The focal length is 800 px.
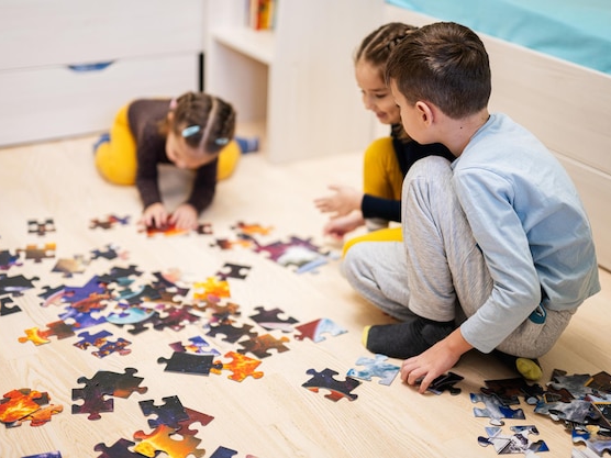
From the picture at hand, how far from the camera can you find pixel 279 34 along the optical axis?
266 centimetres

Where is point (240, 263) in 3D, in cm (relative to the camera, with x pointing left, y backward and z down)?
(18, -218, 9)

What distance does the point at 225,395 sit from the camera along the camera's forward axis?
1639 mm

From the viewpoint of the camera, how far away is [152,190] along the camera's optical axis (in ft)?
7.99

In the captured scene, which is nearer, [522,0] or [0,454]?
[0,454]

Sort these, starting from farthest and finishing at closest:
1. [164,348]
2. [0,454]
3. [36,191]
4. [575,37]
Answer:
[36,191] > [575,37] > [164,348] > [0,454]

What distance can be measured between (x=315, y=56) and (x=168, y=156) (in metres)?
0.68

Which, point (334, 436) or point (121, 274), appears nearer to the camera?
point (334, 436)

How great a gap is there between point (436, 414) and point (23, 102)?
1895 mm

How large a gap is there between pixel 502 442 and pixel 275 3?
2032mm

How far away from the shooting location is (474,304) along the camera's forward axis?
65.1 inches

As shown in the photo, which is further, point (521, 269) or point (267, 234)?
point (267, 234)

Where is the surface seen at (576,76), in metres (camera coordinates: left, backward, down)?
(-0.71, -2.10, -0.40)

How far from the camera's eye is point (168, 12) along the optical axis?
2.94 meters

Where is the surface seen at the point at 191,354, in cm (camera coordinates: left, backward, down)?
(25, -176, 28)

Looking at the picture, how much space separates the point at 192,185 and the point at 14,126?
28.7 inches

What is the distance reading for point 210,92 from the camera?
122 inches

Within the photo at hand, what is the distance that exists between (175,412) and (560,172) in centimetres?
91

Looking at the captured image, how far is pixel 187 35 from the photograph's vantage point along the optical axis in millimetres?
3019

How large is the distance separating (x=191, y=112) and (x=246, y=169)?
22.5 inches

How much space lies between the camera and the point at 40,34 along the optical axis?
2730 mm

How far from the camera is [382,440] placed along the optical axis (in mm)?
1546

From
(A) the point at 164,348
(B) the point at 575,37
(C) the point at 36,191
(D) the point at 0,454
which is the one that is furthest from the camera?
(C) the point at 36,191
